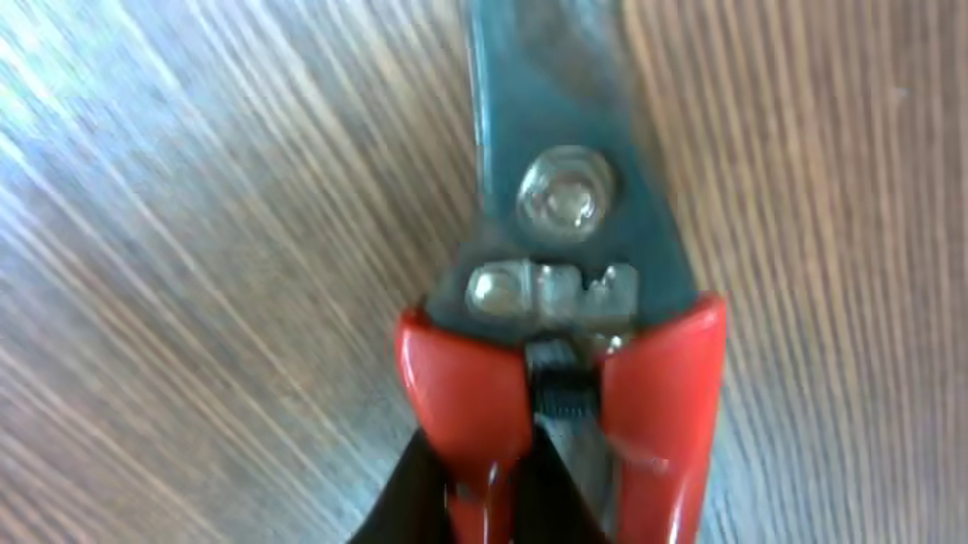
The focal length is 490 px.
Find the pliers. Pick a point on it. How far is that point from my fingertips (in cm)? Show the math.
Where the fingertips would meet: pixel (480, 447), depth ≈ 9.5 cm
Pliers: pixel (566, 330), depth ≈ 7.9 cm
Forward = object depth − fingertip depth = 7.9 − 9.5 = -1.6 cm
Right of the fingertips ≈ 1.4 cm
Down from the fingertips ≈ -2.5 cm
Distance = √(forward² + right² + down²) = √((-1.6)² + 1.4² + (-2.5)²) = 3.3 cm
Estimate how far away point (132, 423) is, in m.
0.089
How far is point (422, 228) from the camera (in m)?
0.080
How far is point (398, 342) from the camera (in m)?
0.080
